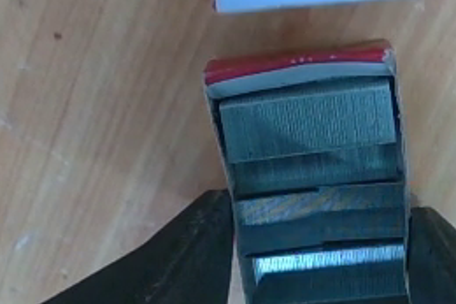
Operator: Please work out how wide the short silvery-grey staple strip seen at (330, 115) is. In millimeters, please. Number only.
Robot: 13
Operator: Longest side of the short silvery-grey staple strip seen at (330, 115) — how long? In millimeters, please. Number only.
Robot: 34
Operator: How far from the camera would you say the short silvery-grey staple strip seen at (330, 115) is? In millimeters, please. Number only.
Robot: 133
